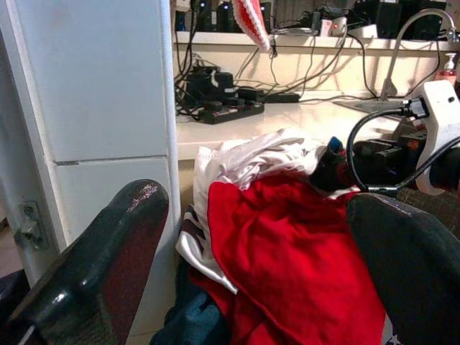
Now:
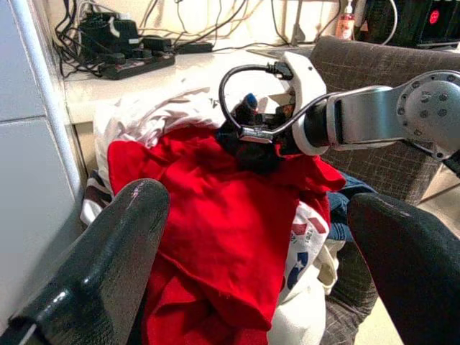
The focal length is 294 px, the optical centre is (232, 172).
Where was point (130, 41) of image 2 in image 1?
[226, 90]
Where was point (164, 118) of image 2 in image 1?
[260, 165]
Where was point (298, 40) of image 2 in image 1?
[388, 94]
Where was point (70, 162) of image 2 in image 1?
[176, 197]
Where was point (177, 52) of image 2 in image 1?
[265, 101]
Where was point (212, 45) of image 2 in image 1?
[299, 96]
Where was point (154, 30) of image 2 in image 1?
[247, 81]
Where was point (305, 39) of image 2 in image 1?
[397, 94]
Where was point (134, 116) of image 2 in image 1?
[234, 160]
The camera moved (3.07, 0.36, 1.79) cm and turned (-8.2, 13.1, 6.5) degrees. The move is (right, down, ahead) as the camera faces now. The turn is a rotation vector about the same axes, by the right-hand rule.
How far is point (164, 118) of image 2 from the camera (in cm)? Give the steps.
Match in image 1: (260, 165)
Lens distortion: small
Corrected for the turn = (260, 165) rotated by (8.2, -13.1, -6.5) degrees = (189, 123)
Shift in x = 189 - 164 = 25 px
Pixels from centre = 189 - 232 = -43 px
Depth = (focal length · move right - pixels from centre · move ahead) / shift = (294 · 3.07 - (-43) · 1.79) / 25 = (902.58 - (-76.97)) / 25 = 979.55 / 25 = 39.2 cm
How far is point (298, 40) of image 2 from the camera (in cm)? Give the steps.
Match in image 1: (388, 94)
Lens distortion: small
Corrected for the turn = (388, 94) rotated by (8.2, -13.1, -6.5) degrees = (304, 43)
Shift in x = 304 - 298 = 6 px, too small to triangulate
Depth ≈ 111.1 cm
